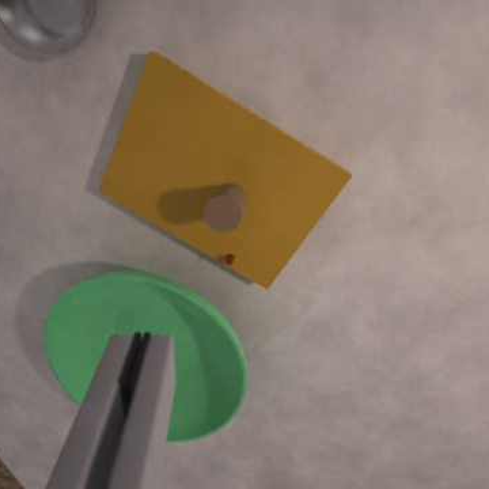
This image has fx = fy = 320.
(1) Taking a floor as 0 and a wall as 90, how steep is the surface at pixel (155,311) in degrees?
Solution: 0 deg.
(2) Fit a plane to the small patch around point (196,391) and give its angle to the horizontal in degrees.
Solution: 32 deg.
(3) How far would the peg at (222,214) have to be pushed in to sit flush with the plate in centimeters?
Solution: 4.6 cm.
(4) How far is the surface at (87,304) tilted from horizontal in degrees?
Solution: 37 deg.
